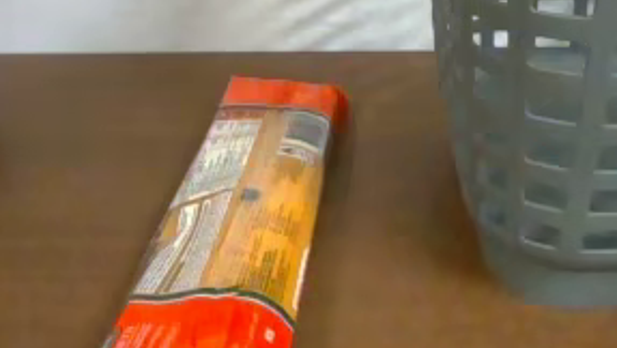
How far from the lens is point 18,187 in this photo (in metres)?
0.462

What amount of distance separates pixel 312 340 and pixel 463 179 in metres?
0.107

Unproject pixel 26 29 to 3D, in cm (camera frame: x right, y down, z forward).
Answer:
(-24.8, -13.0, 64.5)

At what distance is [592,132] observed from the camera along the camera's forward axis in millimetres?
255

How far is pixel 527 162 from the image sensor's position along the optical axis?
279 mm

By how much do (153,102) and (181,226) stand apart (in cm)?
21.5

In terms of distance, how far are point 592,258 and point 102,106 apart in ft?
1.277

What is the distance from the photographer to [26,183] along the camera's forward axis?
467 millimetres

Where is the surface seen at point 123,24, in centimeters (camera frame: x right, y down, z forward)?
(-16.1, -13.3, 63.3)

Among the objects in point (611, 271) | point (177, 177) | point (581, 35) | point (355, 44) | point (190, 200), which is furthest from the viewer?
point (355, 44)

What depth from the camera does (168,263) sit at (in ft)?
1.109

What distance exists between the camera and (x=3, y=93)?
582 mm

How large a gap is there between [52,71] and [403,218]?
0.359m

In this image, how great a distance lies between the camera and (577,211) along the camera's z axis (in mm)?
287

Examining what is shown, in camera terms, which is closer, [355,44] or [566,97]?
[566,97]

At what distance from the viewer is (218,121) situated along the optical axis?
1.481ft

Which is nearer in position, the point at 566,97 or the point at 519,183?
the point at 566,97

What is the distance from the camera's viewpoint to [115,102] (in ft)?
1.841

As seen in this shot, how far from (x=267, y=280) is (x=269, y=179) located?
0.080 metres

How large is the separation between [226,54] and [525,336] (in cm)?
39.3

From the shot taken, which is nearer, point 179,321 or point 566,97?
point 566,97

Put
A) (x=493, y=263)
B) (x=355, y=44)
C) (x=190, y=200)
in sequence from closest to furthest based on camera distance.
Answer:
(x=493, y=263), (x=190, y=200), (x=355, y=44)

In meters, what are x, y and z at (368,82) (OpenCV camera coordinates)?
(0.050, -0.075, 0.565)
